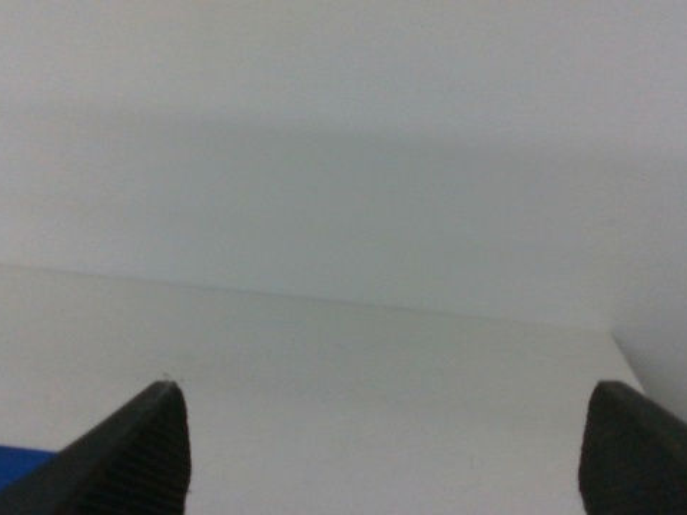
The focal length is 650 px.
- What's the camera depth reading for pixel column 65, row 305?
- Approx. 24 inches.
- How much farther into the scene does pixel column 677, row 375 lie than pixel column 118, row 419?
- Approx. 22 inches.
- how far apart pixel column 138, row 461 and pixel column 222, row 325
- Approx. 20 inches.
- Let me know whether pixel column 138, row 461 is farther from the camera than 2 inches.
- Yes.
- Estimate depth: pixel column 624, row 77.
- Approx. 22 inches.
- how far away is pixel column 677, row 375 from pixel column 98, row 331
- Approx. 22 inches.
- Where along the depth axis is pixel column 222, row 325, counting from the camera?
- Approx. 24 inches.
